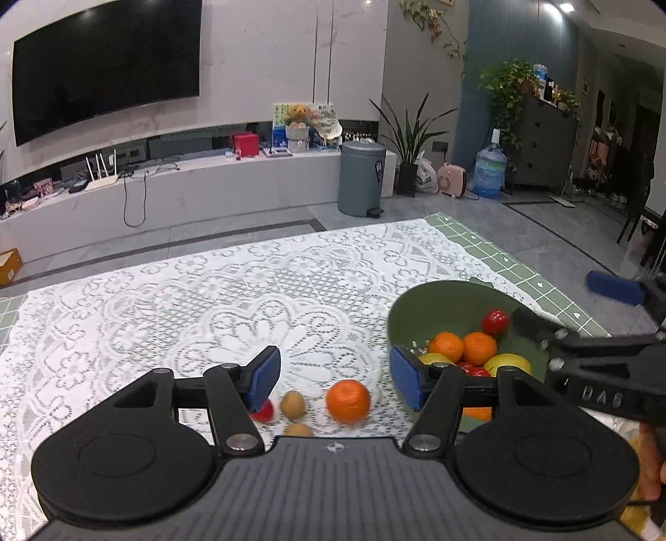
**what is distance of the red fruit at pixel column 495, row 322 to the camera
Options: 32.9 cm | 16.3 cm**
32.9 cm

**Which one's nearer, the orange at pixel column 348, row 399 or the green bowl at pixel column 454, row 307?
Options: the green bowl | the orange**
the orange

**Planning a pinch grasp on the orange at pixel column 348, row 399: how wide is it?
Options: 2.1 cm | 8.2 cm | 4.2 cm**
4.2 cm

